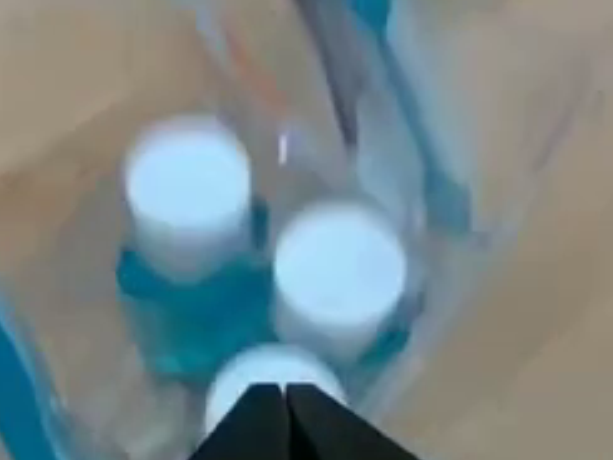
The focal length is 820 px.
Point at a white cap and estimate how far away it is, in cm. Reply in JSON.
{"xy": [337, 252], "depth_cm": 13.4}
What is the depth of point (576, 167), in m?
0.248
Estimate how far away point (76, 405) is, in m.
0.222
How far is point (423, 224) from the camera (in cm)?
24.1
